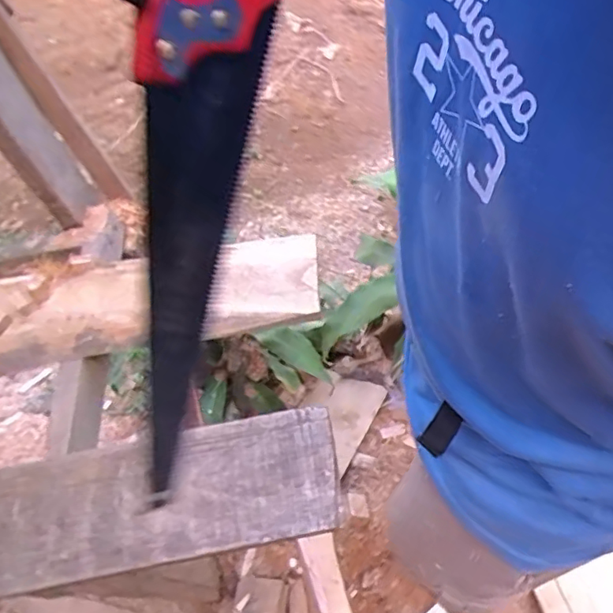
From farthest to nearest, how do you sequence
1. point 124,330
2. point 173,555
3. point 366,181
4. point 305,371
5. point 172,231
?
1. point 366,181
2. point 305,371
3. point 124,330
4. point 173,555
5. point 172,231

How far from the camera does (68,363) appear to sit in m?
0.87

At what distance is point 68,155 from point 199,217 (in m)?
0.65

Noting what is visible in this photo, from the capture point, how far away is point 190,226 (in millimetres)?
413

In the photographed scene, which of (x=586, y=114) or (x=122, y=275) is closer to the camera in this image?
(x=586, y=114)

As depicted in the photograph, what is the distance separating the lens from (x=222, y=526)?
69.5 centimetres

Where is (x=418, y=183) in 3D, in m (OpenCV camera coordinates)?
(0.067, -0.072, 0.336)

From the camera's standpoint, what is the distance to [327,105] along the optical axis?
268.9 centimetres

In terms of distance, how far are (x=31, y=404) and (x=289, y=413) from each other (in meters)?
1.69

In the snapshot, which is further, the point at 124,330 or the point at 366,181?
the point at 366,181

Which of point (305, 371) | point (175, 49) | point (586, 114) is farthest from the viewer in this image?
point (305, 371)

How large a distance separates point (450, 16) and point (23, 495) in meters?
0.75

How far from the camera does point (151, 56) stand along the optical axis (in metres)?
0.35

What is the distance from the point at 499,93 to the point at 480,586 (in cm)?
52.0

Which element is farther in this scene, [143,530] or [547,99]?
[143,530]

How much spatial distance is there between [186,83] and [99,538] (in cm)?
55.7

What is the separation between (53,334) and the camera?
2.926 feet

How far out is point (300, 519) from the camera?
0.68 metres

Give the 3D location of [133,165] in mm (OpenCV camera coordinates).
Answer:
(-759, -633, 2791)

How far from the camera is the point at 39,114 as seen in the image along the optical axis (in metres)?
0.88

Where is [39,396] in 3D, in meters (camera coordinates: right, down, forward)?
(-0.930, 0.327, 2.200)

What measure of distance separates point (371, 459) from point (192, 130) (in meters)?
1.13

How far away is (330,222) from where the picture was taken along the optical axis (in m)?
2.56
